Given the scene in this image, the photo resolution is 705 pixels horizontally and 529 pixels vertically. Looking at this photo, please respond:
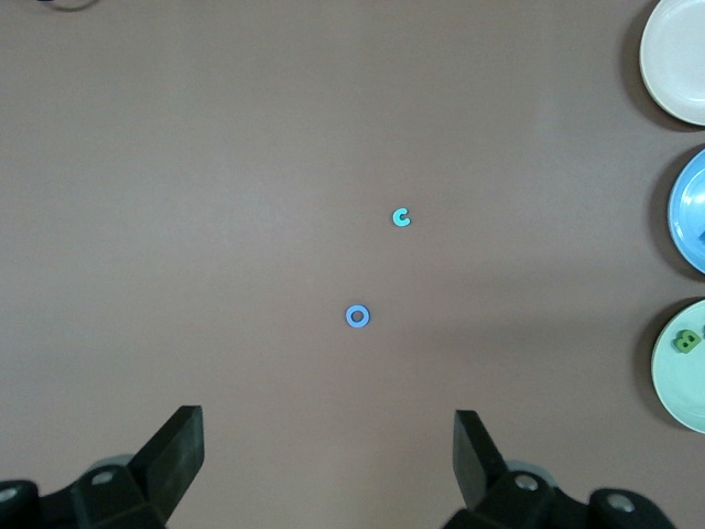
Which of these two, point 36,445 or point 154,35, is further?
point 36,445

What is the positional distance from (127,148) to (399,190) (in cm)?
39.8

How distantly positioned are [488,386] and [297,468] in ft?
1.016

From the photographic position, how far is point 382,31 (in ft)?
1.938

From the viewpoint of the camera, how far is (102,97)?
2.001 ft

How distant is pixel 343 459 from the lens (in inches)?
25.05

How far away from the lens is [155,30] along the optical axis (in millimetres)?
601

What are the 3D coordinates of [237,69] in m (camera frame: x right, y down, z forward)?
(-0.168, -0.282, 0.601)

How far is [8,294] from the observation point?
636 millimetres

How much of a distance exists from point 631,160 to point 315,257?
0.465 metres

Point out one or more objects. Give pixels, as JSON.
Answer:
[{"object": "blue ring letter", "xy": [358, 316]}]

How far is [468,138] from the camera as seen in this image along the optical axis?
597 mm

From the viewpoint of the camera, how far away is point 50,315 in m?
0.636

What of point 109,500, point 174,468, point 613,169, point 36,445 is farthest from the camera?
point 36,445

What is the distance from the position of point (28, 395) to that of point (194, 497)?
0.978ft

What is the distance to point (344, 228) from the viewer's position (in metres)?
0.612

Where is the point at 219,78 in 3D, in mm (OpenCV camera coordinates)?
(-194, -270, 603)

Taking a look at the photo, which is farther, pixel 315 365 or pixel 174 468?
pixel 315 365
